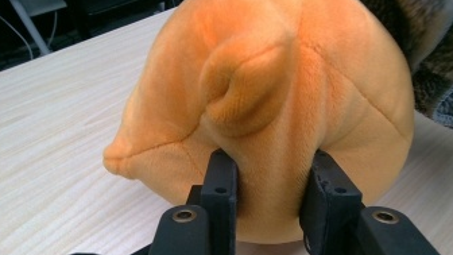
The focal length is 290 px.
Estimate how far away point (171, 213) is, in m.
0.07
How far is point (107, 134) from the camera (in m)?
0.24
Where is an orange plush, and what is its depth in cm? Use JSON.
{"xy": [274, 81], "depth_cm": 9.8}
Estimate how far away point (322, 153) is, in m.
0.10
